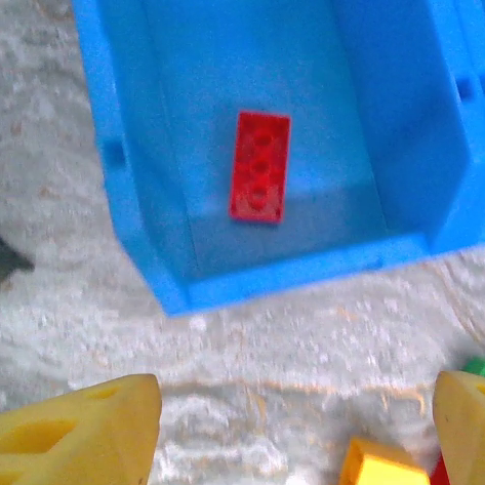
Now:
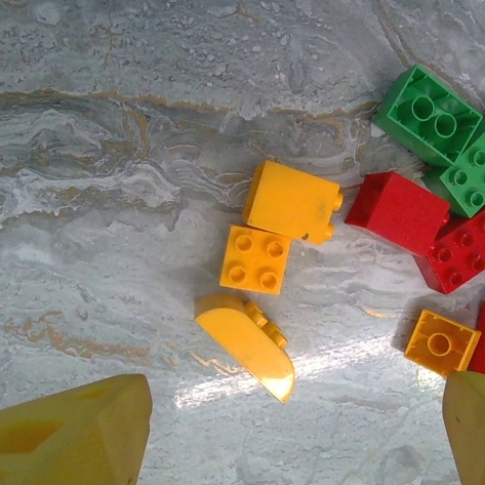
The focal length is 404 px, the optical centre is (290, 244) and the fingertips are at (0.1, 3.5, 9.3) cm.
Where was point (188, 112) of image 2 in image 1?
[297, 393]
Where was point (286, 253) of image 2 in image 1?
out of view
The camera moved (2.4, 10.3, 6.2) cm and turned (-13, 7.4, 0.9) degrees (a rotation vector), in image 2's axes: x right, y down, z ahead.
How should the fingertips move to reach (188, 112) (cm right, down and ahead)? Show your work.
In image 1: (297, 393)
Lens distortion: small
Corrected for the turn = (297, 393) rotated by (13, -7.4, -0.9) degrees = (247, 296)
Parallax in y = 296 - 112 = 184 px
Pixels from centre = 296 - 244 = 52 px
Depth = (focal length × move down - pixels from centre × move ahead) / parallax = (404 × 10.3 - 52 × 6.2) / 184 = (4161.2 - 322.4) / 184 = 3838.8 / 184 = 20.9 cm
Right of the camera = (x - centre x) × depth / focal length = (188 - 290) × 20.9 / 404 = -5.3 cm
Down from the camera = (y - centre y) × depth / focal length = (112 - 244) × 20.9 / 404 = -6.8 cm
From the fingertips = (right, down, depth) - fingertips = (-5.3, -6.8, 20.9) - (0.1, 3.5, 9.3) = (-5.4, -10.3, 11.6) cm
If I closed now, would that point be between the fingertips? no
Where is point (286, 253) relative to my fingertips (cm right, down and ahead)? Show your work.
In image 1: out of view, so can't triangulate
Depth ≈ 20.7 cm
Right of the camera = (x - centre x) × depth / focal length = (286 - 290) × 20.7 / 404 = -0.2 cm
Down from the camera = (y - centre y) × depth / focal length = (253 - 244) × 20.7 / 404 = 0.5 cm
From the fingertips = (right, down, depth) - fingertips = (-0.2, 0.5, 20.7) - (0.1, 3.5, 9.3) = (-0.3, -3.0, 11.4) cm
If I closed now, would that point be between the fingertips? no
